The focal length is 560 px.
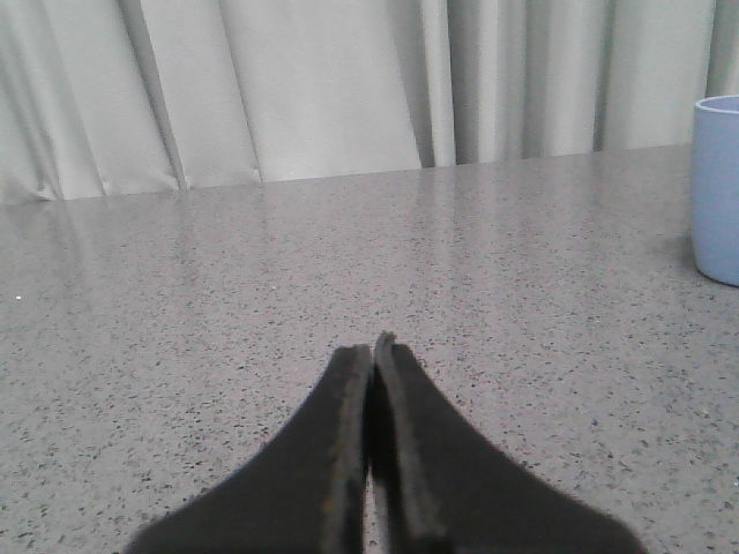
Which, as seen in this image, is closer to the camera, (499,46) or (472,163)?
(499,46)

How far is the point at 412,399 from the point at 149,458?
186 mm

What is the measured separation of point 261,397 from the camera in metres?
0.27

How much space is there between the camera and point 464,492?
0.216 feet

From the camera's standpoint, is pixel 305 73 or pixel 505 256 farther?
pixel 305 73

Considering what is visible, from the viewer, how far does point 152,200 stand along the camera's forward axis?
2.072 ft

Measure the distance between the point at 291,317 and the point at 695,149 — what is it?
0.26m

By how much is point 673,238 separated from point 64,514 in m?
0.41

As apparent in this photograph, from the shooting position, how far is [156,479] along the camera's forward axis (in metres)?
0.23

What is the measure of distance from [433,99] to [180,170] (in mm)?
308

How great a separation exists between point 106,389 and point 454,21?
1.796ft

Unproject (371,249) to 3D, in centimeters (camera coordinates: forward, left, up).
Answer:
(44.5, -0.1, 0.1)

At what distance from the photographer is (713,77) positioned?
27.63 inches

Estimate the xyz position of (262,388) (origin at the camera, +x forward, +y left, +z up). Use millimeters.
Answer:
(279, 53, -67)

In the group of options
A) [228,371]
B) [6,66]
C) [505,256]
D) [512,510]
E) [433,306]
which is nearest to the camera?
[512,510]

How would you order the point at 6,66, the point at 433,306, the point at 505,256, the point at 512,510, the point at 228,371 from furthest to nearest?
the point at 6,66, the point at 505,256, the point at 433,306, the point at 228,371, the point at 512,510

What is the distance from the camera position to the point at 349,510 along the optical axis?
0.223 ft

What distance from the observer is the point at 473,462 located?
73mm

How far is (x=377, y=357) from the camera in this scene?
0.11 meters

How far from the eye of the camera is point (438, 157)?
694mm

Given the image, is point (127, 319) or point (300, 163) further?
point (300, 163)

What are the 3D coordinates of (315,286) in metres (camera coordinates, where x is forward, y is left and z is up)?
(0.386, 0.037, -0.024)

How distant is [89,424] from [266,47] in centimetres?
47.8
